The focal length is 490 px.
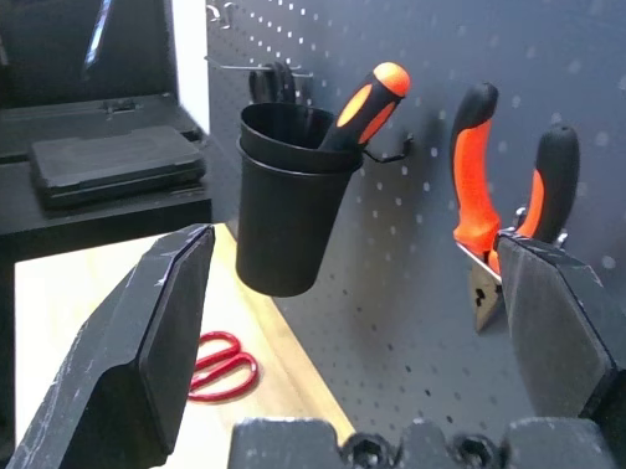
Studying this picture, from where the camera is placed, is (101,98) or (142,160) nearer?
(142,160)

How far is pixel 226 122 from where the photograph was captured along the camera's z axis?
0.669m

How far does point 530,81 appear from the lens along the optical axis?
0.765 feet

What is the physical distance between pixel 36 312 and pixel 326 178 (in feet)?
1.496

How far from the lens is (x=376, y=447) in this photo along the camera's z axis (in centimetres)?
6.2

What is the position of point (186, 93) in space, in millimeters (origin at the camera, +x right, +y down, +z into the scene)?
(-368, -414, 1432)

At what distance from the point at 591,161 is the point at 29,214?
97.9cm

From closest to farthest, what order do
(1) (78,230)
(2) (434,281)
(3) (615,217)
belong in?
(3) (615,217), (2) (434,281), (1) (78,230)

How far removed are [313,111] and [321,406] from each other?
1.018 ft

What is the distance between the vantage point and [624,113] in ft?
0.649

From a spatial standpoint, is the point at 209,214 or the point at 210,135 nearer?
the point at 210,135

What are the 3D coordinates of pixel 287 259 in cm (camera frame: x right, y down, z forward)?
(-1.7, 1.6, 32.9)

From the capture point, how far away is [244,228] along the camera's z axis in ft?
1.098

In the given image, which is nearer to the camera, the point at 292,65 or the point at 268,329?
the point at 292,65

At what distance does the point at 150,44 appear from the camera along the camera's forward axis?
149.7 cm

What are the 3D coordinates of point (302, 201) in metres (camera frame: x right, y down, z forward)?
(-0.006, -0.021, 0.302)

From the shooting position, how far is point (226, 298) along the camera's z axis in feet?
2.074

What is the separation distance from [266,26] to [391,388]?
364 mm

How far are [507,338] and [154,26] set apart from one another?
150.5 cm

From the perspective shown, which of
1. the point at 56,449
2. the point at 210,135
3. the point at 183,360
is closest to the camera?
the point at 56,449

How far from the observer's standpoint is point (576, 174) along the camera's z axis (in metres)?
0.175

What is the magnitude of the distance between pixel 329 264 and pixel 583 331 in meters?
0.383

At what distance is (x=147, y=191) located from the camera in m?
1.039
